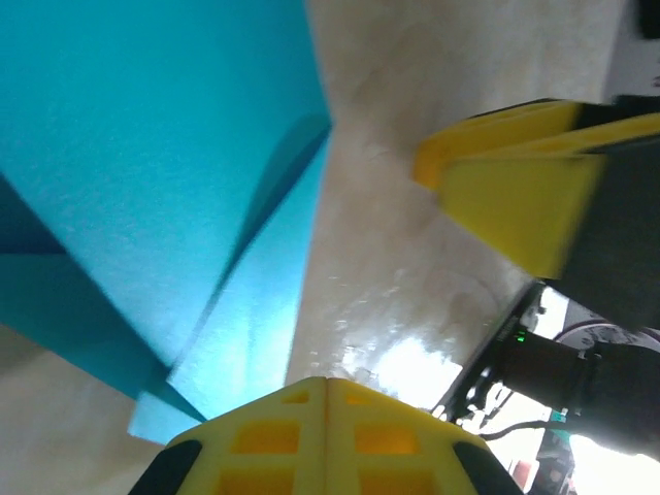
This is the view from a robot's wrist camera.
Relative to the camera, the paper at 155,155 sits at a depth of 9.7 centimetres.
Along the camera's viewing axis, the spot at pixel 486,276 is 32.2 centimetres out.
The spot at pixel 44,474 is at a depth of 10.1 centimetres.
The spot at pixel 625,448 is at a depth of 31.5 centimetres.
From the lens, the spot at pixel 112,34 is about 8.3 centimetres away.
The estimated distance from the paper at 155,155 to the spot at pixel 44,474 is 8.5 centimetres.
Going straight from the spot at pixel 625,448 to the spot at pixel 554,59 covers 30.7 centimetres.
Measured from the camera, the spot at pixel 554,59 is 30.5 centimetres away.
